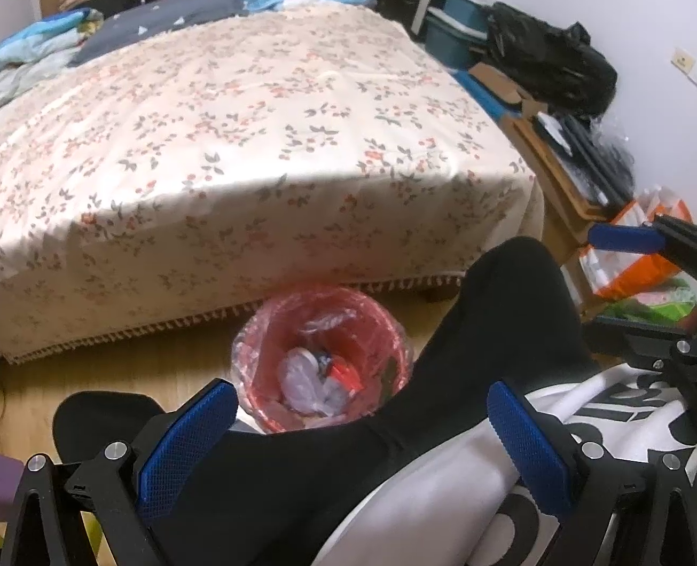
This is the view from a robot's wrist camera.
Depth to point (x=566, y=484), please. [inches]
2.2 in

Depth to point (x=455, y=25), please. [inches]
48.9 in

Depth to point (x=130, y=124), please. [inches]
17.7 in

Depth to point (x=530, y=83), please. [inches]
42.5 in

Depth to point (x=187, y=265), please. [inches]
19.1 in

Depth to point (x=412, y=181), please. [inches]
18.2 in

